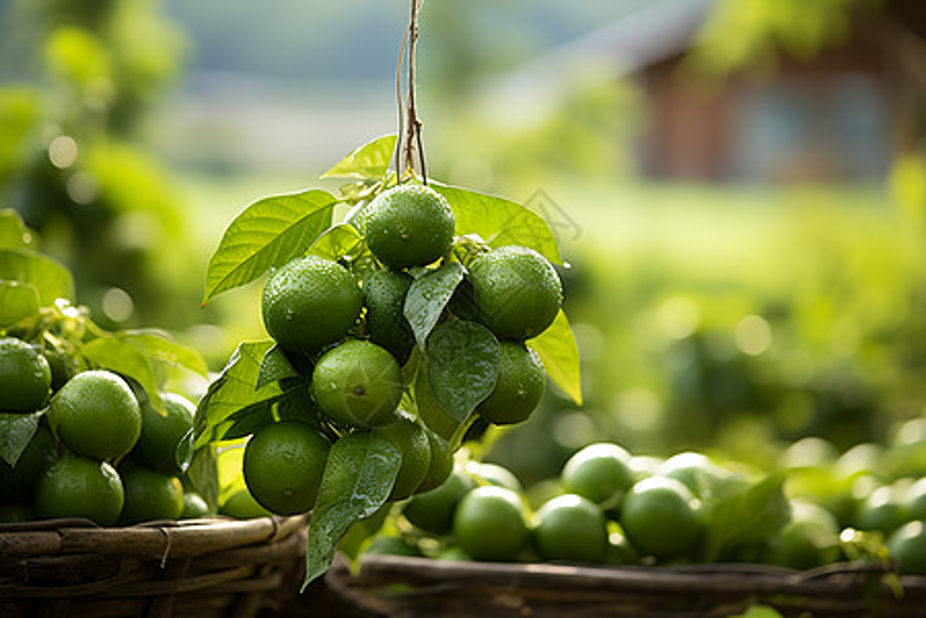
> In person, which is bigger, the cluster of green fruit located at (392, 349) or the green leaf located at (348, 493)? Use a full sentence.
In the comparison of the cluster of green fruit located at (392, 349) and the green leaf located at (348, 493), the larger is the cluster of green fruit.
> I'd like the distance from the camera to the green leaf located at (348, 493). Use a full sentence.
The depth at the green leaf located at (348, 493) is 31.3 inches.
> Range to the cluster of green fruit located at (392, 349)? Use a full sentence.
Seen from the camera, the cluster of green fruit located at (392, 349) lies at a depth of 32.9 inches.
